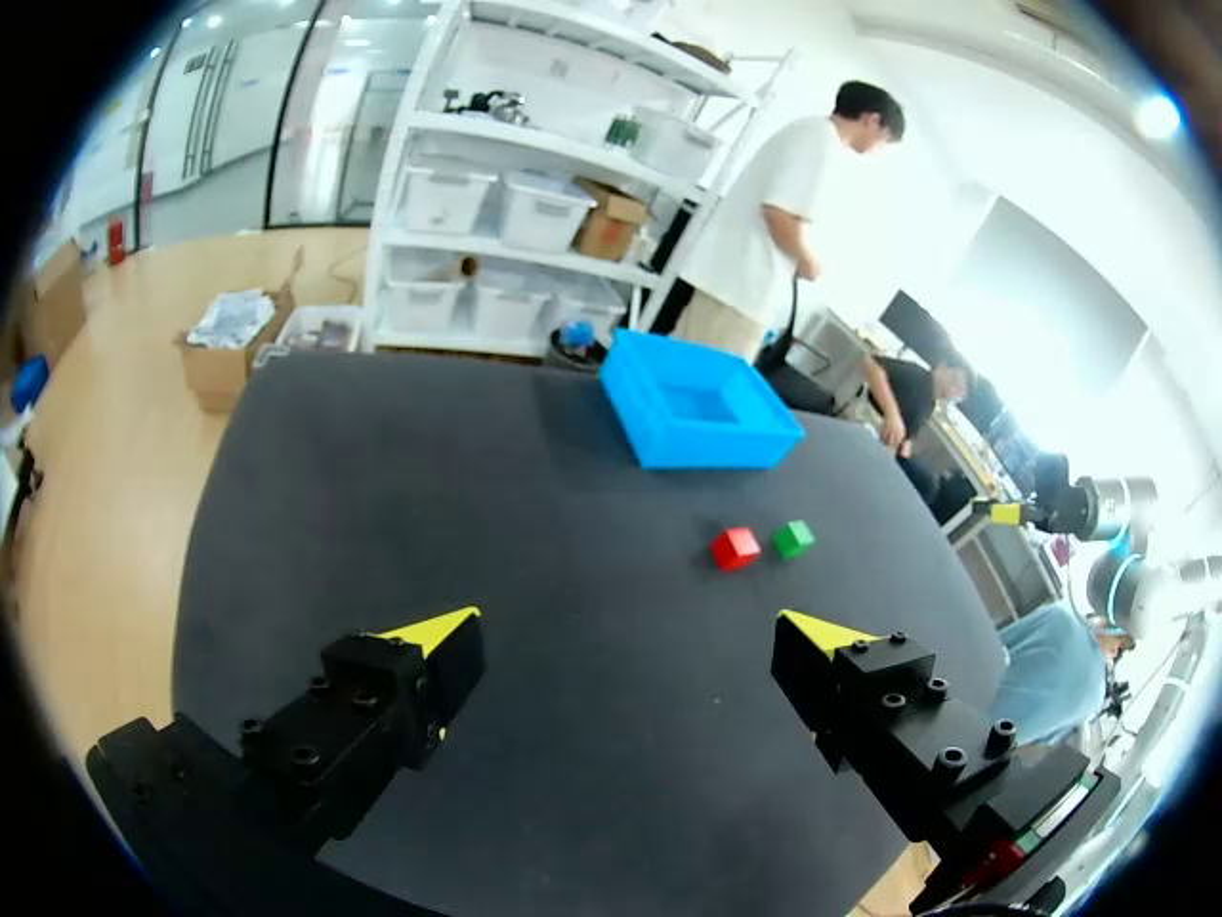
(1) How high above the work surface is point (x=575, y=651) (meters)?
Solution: 0.000
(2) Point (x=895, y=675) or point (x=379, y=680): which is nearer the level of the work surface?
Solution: point (x=379, y=680)
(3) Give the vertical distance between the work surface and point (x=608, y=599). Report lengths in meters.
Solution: 0.000
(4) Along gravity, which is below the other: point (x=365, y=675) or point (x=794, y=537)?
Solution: point (x=794, y=537)
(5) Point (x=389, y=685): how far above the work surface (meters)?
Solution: 0.183
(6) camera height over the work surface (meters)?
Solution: 0.272
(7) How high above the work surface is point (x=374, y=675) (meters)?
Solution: 0.182
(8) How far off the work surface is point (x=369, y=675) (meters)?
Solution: 0.181
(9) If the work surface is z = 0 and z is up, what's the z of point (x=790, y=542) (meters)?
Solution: 0.018
